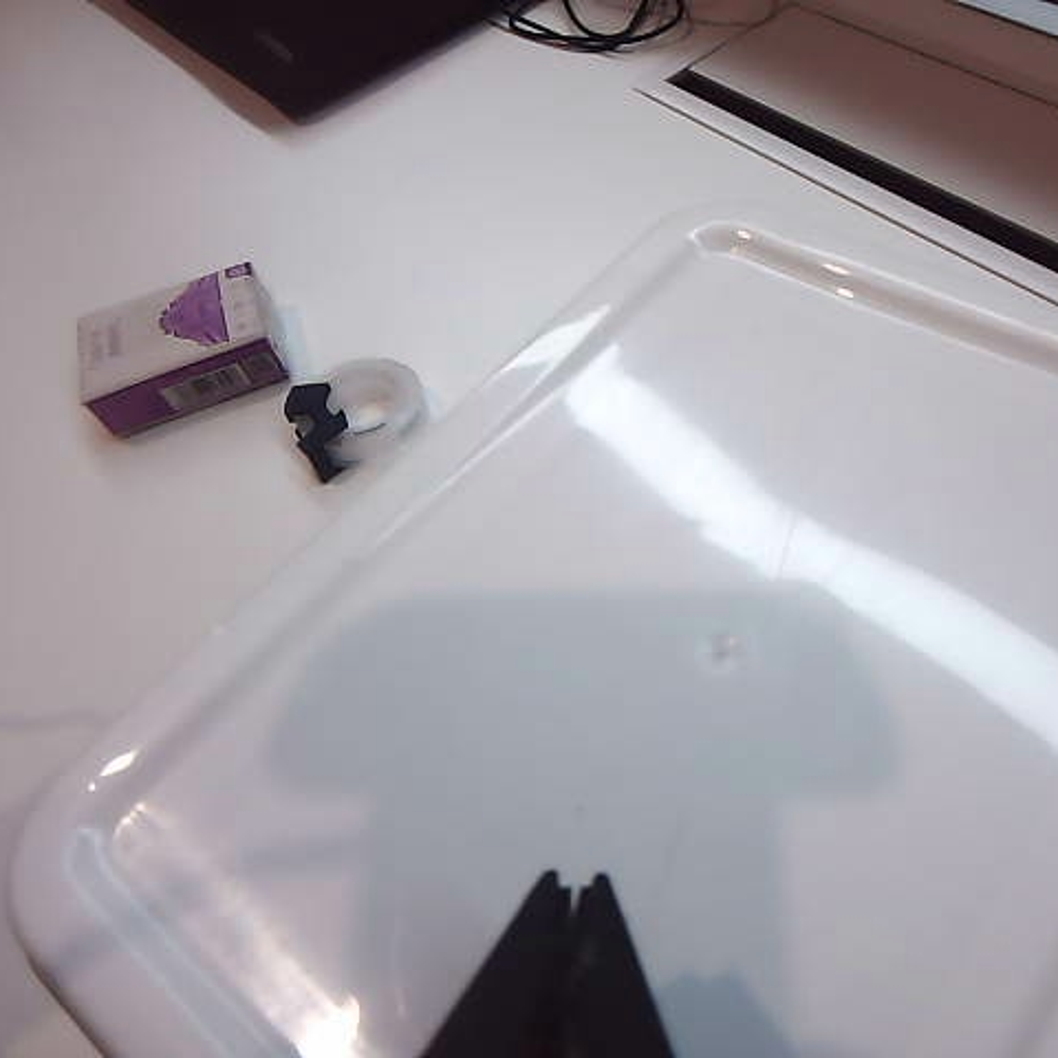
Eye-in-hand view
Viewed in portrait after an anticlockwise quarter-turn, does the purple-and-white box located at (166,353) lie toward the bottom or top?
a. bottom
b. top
a.
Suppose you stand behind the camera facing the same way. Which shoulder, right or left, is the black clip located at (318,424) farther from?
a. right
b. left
a.
